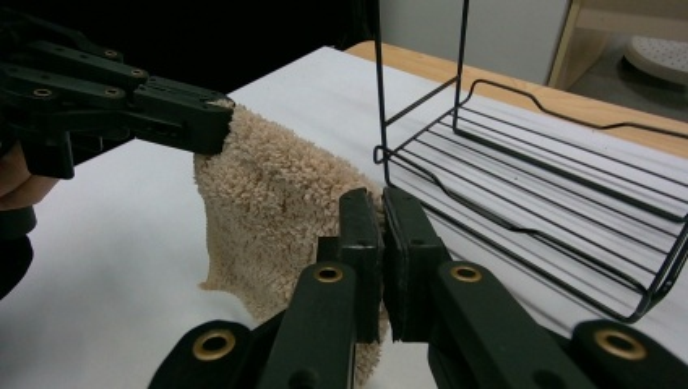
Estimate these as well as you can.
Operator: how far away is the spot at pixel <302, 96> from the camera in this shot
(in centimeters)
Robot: Roughly 46.8 cm from the viewpoint.
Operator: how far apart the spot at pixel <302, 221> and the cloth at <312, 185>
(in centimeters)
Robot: About 1.9 cm apart.
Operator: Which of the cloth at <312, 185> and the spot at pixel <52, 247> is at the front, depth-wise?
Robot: The cloth at <312, 185> is nearer the lens.
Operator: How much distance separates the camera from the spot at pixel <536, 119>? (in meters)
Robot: Close to 0.373 m.
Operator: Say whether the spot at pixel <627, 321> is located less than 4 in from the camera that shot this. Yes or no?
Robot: No.
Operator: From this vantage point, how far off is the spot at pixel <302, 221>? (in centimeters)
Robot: Somewhere near 15.4 cm.
